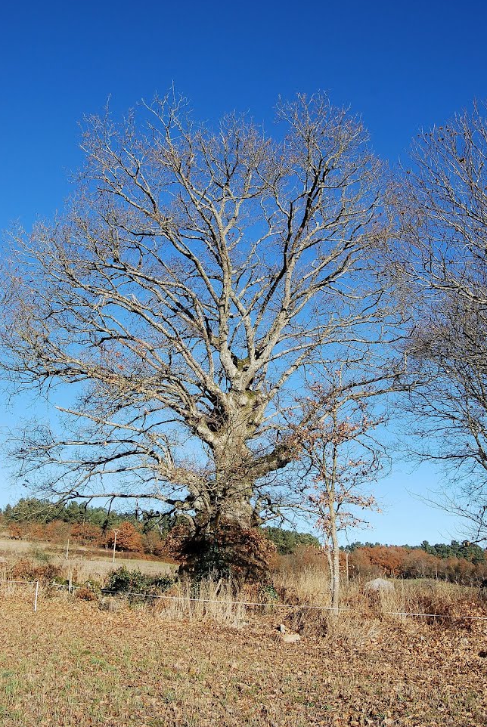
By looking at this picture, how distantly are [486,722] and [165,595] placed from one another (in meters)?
9.19

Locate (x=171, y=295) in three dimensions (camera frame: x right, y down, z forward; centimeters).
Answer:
(-199, -188, 1749)

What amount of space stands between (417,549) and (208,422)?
18851mm

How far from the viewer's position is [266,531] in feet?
59.2

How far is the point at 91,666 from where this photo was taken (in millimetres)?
9078

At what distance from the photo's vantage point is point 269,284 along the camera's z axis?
1864 centimetres

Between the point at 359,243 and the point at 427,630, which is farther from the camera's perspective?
the point at 359,243

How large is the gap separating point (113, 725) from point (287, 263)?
13.1 m

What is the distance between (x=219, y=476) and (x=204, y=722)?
7.91 meters

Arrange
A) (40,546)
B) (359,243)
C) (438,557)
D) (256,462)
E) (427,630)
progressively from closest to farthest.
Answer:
(427,630), (256,462), (359,243), (40,546), (438,557)

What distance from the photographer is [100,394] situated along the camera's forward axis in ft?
49.4

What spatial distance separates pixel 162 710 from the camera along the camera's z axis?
23.7ft

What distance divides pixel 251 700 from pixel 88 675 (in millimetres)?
2336

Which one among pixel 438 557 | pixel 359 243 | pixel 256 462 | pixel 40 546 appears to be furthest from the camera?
pixel 438 557

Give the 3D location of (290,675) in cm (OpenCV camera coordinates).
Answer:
(66, 446, 903)

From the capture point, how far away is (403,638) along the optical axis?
455 inches

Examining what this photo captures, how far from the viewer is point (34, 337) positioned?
15.3 meters

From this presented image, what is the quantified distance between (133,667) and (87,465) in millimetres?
7326

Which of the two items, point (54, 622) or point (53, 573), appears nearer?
point (54, 622)

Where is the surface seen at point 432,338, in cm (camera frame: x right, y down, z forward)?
(434, -57, 1461)

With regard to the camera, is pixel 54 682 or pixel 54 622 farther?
pixel 54 622

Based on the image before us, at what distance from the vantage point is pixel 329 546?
13.9m

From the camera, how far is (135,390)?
15207 millimetres
